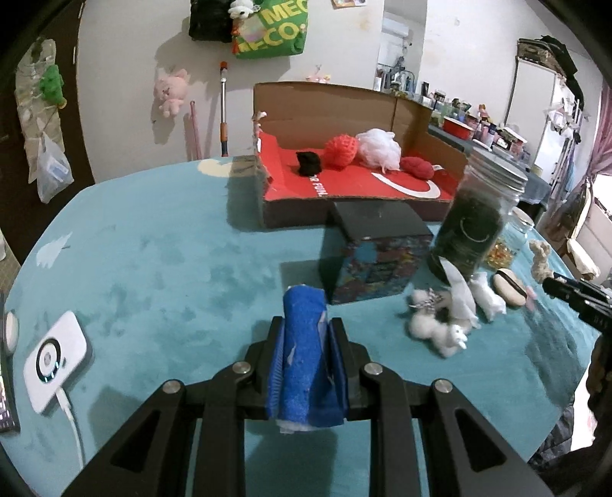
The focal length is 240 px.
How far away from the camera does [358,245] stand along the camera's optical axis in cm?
13.3

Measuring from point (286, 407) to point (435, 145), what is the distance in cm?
50.4

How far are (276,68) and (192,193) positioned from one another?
106.9 centimetres

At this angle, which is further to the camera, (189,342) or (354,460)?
(189,342)

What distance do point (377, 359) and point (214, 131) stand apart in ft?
4.30

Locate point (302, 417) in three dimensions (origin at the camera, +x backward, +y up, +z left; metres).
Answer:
(-0.081, -0.061, 0.002)

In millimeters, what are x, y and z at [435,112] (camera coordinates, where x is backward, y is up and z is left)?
(-936, 837, -703)

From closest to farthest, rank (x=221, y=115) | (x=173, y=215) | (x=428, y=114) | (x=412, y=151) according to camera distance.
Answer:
1. (x=173, y=215)
2. (x=428, y=114)
3. (x=412, y=151)
4. (x=221, y=115)

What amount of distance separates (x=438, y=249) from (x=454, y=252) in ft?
0.07

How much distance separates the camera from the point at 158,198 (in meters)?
0.28

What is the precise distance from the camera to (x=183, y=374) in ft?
0.41

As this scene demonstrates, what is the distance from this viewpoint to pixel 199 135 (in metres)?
1.03

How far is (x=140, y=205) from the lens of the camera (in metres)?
0.26

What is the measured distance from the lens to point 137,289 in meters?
0.17

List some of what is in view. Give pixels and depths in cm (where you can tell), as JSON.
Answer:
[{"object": "rolled blue cloth", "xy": [304, 344], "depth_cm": 10.3}, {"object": "black pom", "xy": [308, 163], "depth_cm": 31.4}, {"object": "dark patterned tin", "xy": [377, 264], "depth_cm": 15.1}, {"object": "orange-red knitted ball", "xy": [341, 150], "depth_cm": 32.4}, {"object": "white mesh puff", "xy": [379, 148]}, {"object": "open cardboard box", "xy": [296, 211], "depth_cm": 22.1}]

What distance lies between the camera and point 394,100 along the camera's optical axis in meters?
0.37

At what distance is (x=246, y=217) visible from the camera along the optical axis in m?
0.25

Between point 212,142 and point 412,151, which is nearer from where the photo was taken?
point 412,151
